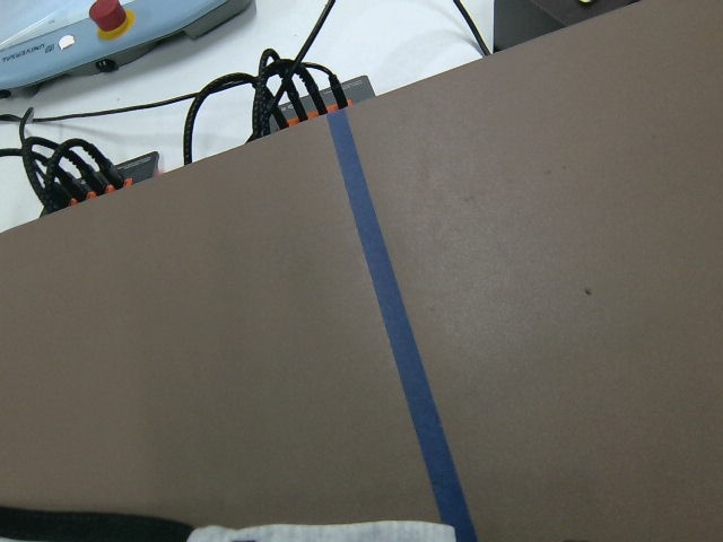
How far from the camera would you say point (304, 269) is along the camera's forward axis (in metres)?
0.24

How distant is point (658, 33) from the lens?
260 mm

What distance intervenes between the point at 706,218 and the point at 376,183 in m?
0.14

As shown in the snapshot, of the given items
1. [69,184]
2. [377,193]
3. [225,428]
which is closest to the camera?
[225,428]

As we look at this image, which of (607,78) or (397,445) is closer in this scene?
(397,445)

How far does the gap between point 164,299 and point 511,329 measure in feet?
0.53

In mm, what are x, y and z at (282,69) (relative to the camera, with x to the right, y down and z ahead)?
(-52, -129, 338)

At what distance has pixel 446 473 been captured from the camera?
0.630ft

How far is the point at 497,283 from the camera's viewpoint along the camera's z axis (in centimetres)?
22.0

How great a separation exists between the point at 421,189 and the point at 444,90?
0.201 feet

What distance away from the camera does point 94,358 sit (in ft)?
0.80

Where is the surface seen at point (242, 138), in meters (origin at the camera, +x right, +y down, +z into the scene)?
(-0.098, -0.106, 0.424)

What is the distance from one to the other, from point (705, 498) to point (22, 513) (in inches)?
10.22

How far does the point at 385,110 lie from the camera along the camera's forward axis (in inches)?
10.80

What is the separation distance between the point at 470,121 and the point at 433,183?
0.04 metres

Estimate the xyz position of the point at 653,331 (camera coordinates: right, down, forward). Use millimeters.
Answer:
(111, 24, 199)

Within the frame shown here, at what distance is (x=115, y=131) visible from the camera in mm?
459

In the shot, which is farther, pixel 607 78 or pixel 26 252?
pixel 26 252

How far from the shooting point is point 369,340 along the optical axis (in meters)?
0.22

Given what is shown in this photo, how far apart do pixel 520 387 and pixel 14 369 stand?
0.767 feet

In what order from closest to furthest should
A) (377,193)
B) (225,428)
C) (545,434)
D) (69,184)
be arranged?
(545,434), (225,428), (377,193), (69,184)

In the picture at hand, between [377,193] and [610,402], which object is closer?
[610,402]

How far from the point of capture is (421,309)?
0.22 metres
